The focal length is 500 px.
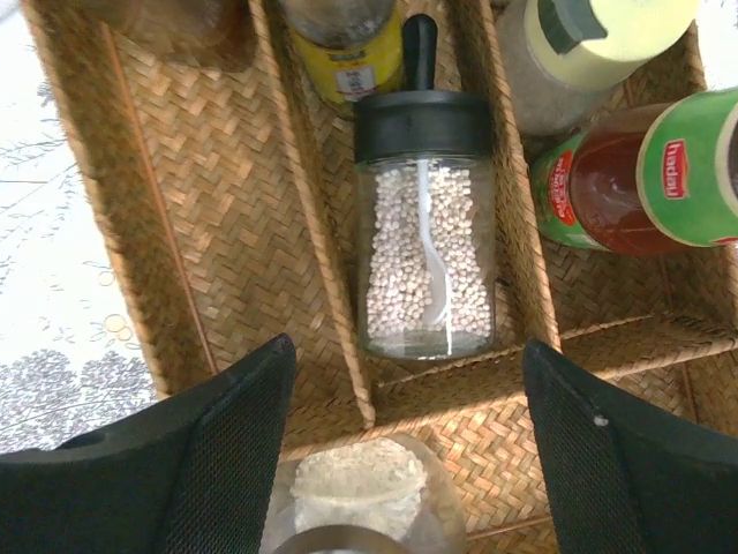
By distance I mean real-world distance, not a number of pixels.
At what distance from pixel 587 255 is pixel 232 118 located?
200mm

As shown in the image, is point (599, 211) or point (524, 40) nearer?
point (599, 211)

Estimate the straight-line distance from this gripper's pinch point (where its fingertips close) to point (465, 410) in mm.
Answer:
76

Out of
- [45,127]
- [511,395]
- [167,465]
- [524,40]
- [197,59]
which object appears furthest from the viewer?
[45,127]

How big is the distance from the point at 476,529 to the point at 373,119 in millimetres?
228

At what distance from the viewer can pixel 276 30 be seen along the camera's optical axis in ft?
0.681

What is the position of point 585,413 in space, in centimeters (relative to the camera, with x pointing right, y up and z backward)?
(4.2, -2.6, -9.1)

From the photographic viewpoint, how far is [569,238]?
208 mm

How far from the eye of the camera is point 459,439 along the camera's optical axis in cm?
27.1

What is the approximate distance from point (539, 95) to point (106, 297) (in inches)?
9.35

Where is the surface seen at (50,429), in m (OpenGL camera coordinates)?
(-0.172, -0.083, -0.284)

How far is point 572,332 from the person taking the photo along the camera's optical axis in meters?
0.263

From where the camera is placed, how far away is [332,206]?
26.3 cm

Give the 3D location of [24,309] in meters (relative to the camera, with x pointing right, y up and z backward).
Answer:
(-0.181, -0.017, -0.278)

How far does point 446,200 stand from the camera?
0.217 m

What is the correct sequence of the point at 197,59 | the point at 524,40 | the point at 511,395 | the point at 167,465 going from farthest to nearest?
the point at 197,59, the point at 511,395, the point at 524,40, the point at 167,465

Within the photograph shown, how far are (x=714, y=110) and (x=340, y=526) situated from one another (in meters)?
0.191

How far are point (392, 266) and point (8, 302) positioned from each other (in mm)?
208

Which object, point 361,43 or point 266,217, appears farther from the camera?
point 266,217

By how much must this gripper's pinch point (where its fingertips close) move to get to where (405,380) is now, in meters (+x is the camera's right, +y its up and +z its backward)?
(0.008, -0.036, -0.120)

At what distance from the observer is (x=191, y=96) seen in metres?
0.262

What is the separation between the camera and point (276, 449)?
0.129 metres

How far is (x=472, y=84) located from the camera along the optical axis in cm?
24.6

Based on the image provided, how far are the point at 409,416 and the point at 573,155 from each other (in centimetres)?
12.9

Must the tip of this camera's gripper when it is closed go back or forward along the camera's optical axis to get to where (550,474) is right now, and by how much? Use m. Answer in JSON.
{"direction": "back", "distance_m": 0.034}

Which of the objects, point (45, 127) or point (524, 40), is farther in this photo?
point (45, 127)

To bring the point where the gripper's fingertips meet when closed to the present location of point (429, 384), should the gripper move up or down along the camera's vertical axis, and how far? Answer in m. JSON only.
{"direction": "down", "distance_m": 0.035}
